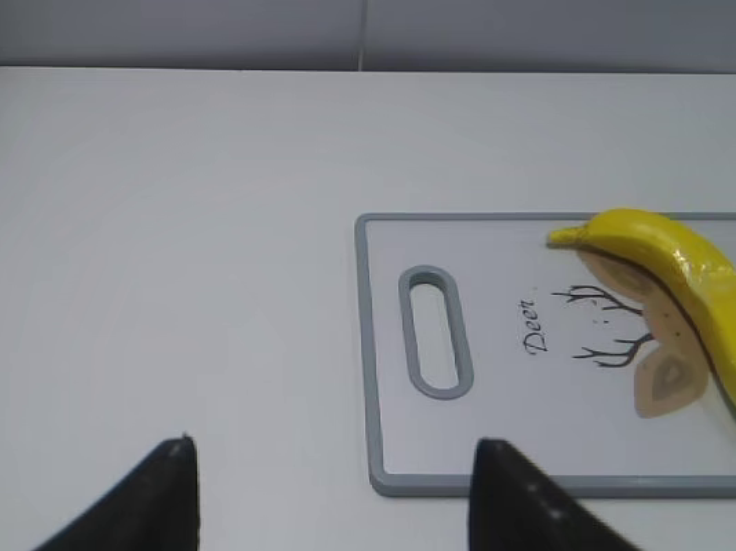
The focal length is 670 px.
Relative to the white grey-rimmed cutting board located at (567, 407), is the yellow plastic banana located at (720, 302) on the left or the right in the image?

right

Advancing 10 centimeters: do the gripper fingertips pass the yellow plastic banana located at (720, 302)?

nope

Image-space vertical direction needed to move the white grey-rimmed cutting board located at (567, 407) onto the yellow plastic banana located at (720, 302): up or down?

up

